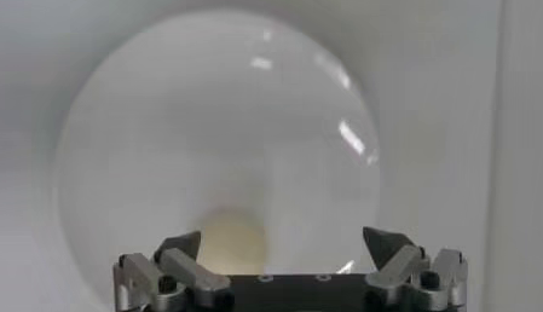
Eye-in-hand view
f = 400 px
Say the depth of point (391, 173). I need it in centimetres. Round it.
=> Approximately 46 cm
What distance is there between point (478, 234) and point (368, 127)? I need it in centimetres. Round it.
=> Approximately 22 cm
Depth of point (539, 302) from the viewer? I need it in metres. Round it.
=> Approximately 0.46 m
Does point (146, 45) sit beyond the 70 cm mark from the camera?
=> Nope
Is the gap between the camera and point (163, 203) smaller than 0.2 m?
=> Nope
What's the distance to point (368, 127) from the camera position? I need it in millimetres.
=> Approximately 421 mm
